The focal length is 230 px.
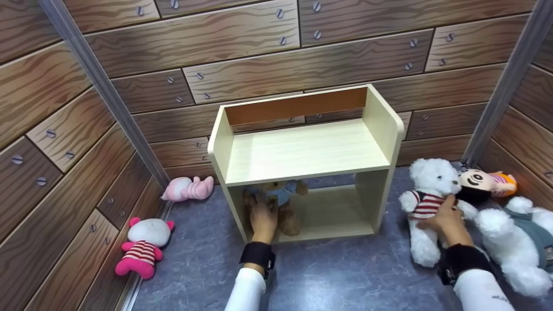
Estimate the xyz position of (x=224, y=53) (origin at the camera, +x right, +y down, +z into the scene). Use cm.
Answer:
(-12.3, -27.4, 66.5)

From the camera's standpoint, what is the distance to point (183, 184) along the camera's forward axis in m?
0.913

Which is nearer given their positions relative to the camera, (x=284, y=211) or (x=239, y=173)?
(x=239, y=173)

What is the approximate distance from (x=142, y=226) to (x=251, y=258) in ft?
1.385

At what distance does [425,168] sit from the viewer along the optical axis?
2.213 feet

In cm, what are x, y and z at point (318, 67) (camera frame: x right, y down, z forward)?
(14.8, -24.3, 68.5)

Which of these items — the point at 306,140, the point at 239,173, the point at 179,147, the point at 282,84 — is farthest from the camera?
the point at 179,147

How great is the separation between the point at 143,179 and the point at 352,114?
2.567 ft

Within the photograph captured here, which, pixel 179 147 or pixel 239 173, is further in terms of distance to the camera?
pixel 179 147

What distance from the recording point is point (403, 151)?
0.881m

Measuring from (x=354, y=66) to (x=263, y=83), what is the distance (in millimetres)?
269

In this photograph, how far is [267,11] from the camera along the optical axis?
1.961 feet

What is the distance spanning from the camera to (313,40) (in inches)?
25.14

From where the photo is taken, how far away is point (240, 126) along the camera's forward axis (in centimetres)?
83.3

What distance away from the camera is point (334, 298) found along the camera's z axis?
23.56 inches

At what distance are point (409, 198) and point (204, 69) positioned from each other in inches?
27.28

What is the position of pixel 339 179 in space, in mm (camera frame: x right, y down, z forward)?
(276, 112, 899)

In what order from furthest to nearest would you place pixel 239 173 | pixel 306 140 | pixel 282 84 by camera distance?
pixel 282 84 > pixel 306 140 > pixel 239 173

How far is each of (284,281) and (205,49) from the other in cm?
68.3

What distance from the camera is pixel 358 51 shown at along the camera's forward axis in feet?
2.154

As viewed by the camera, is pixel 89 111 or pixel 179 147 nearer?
pixel 89 111

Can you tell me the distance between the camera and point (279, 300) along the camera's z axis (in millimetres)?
613

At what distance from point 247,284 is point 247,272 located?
0.079ft
